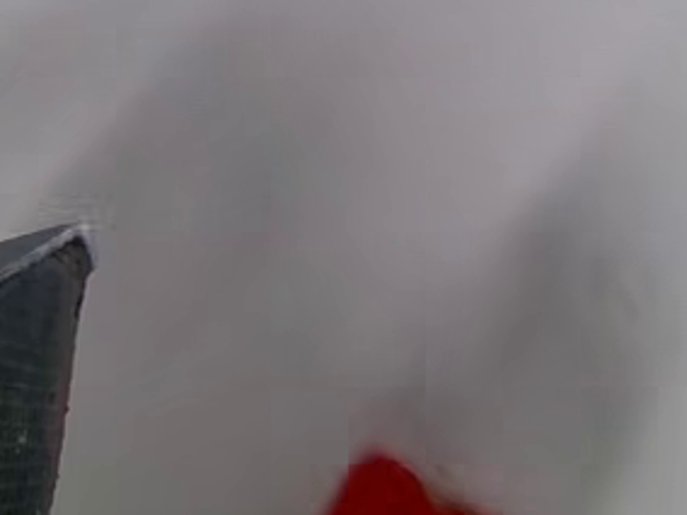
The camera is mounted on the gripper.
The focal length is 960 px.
[request] From the camera, how far is the spot at (567, 417), in centimetres?
[reply] 13.6
[request] Estimate how far from the lens the spot at (492, 151) is. Use centimetres.
[reply] 15.2
[request] How far away from the viewer does the spot at (344, 308) sit, in centimetres?
[reply] 13.7
[request] what is distance between the spot at (189, 160) and the spot at (492, 151)
Use centimetres.
[reply] 4.8
